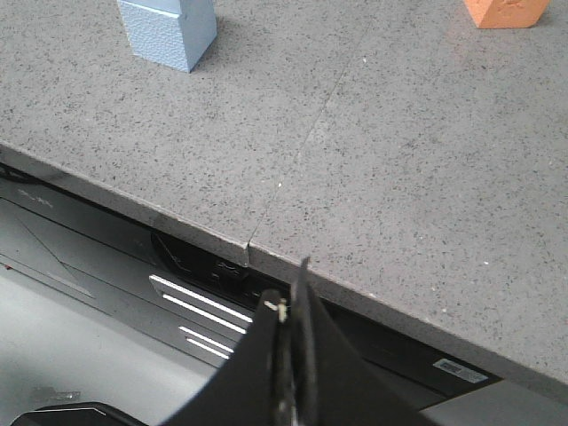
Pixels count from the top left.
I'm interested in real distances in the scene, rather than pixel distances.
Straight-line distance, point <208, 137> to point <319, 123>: 0.098 m.
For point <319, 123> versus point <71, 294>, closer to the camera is point <319, 123>.
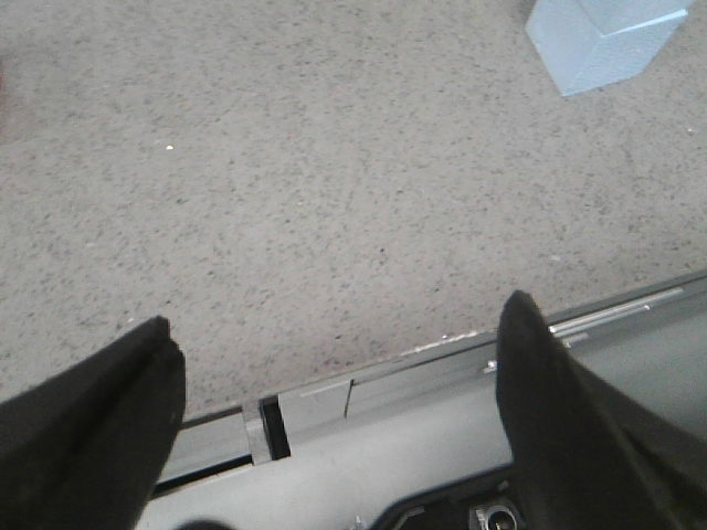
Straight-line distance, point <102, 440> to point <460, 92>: 0.336 m.
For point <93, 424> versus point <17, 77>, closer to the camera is point <93, 424>.
